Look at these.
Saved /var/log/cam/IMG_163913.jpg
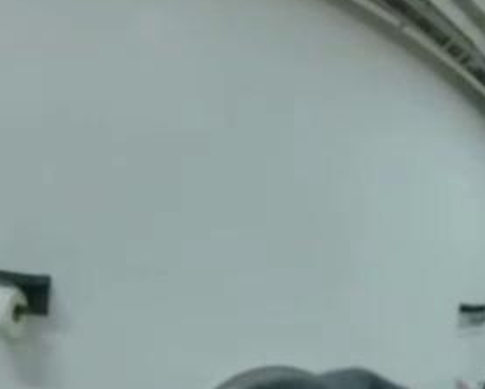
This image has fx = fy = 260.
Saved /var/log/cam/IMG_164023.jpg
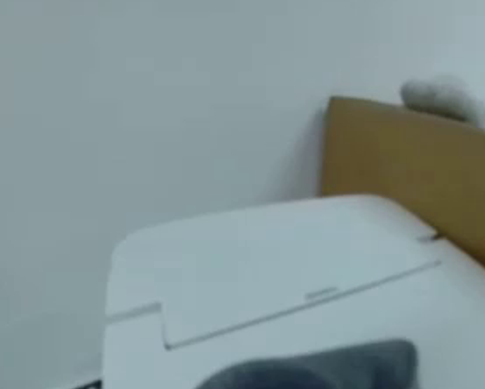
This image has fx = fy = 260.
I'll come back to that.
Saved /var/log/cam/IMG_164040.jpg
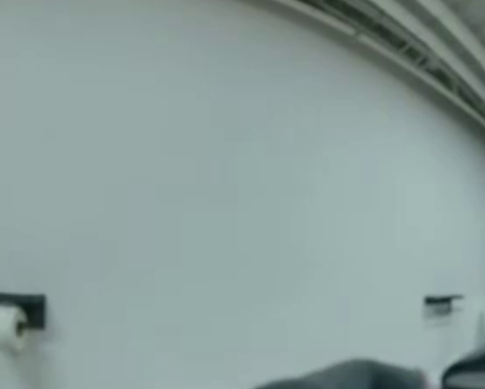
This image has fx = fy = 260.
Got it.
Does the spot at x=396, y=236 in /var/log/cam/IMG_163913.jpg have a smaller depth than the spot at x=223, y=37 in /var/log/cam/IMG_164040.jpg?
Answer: yes
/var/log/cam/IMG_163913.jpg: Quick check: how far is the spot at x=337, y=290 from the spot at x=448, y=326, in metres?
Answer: approx. 0.667m
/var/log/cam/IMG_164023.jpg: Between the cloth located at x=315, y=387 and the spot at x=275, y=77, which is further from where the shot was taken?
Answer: the spot at x=275, y=77
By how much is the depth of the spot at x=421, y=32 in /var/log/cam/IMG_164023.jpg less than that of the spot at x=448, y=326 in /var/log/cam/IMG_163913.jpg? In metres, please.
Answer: 0.258m
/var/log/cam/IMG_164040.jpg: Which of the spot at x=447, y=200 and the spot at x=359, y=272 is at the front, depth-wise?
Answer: the spot at x=359, y=272
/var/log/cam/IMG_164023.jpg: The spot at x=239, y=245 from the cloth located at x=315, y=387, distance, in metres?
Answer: approx. 0.223m
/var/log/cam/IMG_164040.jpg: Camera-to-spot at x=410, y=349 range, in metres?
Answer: approx. 0.925m
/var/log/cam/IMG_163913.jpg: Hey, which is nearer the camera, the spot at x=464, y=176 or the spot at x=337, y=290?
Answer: the spot at x=337, y=290
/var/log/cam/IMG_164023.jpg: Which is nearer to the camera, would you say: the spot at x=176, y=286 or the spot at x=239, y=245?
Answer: the spot at x=176, y=286
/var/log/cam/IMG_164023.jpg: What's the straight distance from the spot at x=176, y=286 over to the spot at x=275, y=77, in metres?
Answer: approx. 0.423m
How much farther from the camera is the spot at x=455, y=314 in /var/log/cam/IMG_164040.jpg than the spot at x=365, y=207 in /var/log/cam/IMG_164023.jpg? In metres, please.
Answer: 0.714m
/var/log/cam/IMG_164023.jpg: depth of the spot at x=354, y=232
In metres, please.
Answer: approx. 0.303m
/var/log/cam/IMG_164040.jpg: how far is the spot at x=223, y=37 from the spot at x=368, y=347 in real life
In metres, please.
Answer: approx. 1.457m
